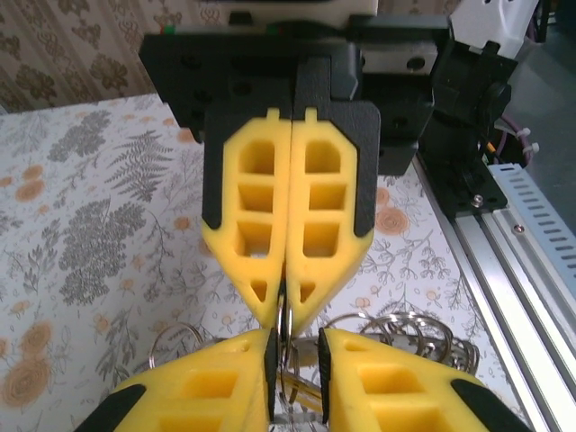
The aluminium rail at (x=531, y=234) is how far from the camera?
A. 65.8 centimeters
B. 37.2 centimeters
C. 21.1 centimeters
D. 116.1 centimeters

B.

How far does the spot at pixel (x=420, y=229) lie from the point of view of this shot?
A. 24.8 centimeters
B. 61.7 centimeters
C. 97.3 centimeters
D. 39.1 centimeters

D.

I need to know which is nearer the camera, the spot at pixel (x=71, y=155) or the spot at pixel (x=321, y=173).
A. the spot at pixel (x=71, y=155)
B. the spot at pixel (x=321, y=173)

B.

Range to the spot at pixel (x=460, y=206)?
A. 39.4 centimeters
B. 25.8 centimeters
C. 60.0 centimeters
D. 91.6 centimeters

A.

i need the depth for the spot at pixel (x=350, y=111)
A. 10.3 centimeters
B. 7.0 centimeters

A.

Camera distance of the spot at pixel (x=540, y=167)?
A. 62.3 centimeters
B. 29.6 centimeters
C. 20.4 centimeters
D. 42.9 centimeters

D.

What is the depth value of the spot at pixel (x=561, y=40)?
A. 18.7 centimeters
B. 60.3 centimeters
C. 108.5 centimeters
D. 33.5 centimeters

B.

